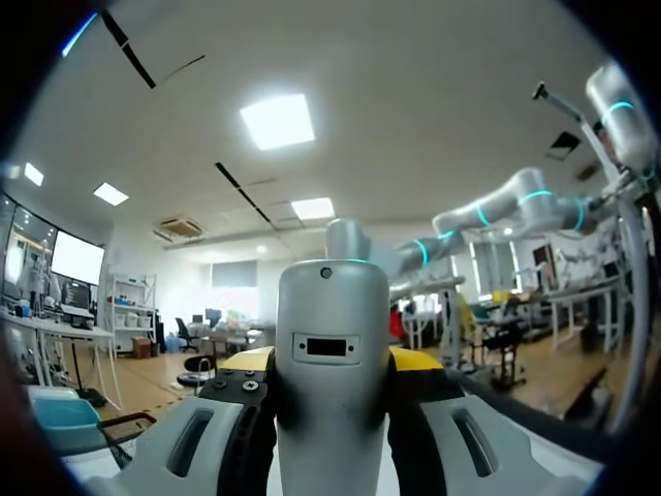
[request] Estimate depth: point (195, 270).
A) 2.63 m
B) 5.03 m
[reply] B) 5.03 m
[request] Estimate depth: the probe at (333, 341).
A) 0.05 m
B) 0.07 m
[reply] B) 0.07 m
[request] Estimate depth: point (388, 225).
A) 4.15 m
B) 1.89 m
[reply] A) 4.15 m
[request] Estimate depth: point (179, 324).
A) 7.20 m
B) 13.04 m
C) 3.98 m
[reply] C) 3.98 m
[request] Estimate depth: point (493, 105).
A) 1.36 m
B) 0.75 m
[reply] A) 1.36 m
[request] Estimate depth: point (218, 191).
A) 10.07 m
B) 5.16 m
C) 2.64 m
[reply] C) 2.64 m
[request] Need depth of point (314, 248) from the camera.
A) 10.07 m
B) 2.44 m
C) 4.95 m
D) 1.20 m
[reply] C) 4.95 m
